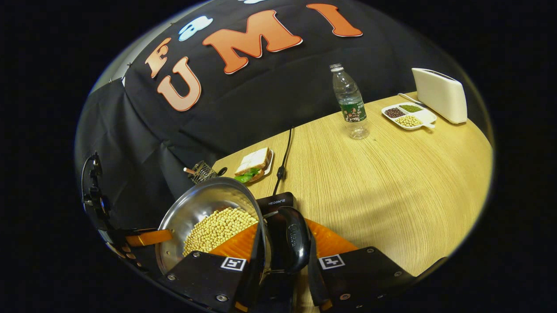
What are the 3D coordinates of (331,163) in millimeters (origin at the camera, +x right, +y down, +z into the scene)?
(129, 19, 329)

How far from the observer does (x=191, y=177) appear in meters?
0.455

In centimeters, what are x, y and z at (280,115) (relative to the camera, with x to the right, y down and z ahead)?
(0.9, -21.1, 61.7)

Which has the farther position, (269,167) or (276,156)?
(276,156)

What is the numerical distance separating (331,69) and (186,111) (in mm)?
736

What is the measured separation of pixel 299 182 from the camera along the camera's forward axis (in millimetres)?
333

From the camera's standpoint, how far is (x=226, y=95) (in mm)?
563

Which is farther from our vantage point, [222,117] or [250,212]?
[222,117]

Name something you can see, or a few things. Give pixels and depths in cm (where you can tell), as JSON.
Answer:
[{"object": "black cable", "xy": [282, 172]}, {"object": "pot", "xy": [204, 198], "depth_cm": 24.2}, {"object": "cooktop", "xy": [276, 201], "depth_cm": 24.5}]

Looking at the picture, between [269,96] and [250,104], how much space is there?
0.318 feet

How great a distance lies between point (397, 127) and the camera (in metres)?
0.285

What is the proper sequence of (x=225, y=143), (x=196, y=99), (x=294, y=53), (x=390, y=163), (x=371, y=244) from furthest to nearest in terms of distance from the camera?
(x=225, y=143) > (x=196, y=99) > (x=294, y=53) > (x=390, y=163) > (x=371, y=244)

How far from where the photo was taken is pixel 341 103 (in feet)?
0.968

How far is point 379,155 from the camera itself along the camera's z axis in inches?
10.38

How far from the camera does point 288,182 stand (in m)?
0.350

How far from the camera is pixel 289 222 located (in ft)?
0.359

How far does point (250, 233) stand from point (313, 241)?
0.058 meters

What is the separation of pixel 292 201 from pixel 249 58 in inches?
23.94
